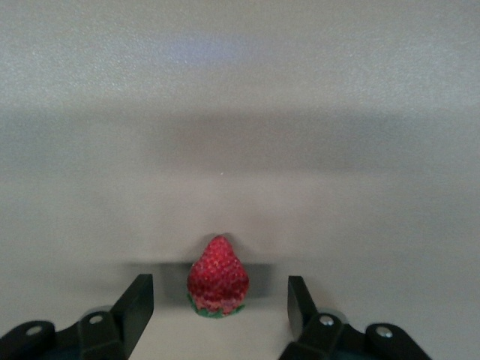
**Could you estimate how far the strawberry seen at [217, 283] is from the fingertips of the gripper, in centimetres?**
approx 2.9 centimetres

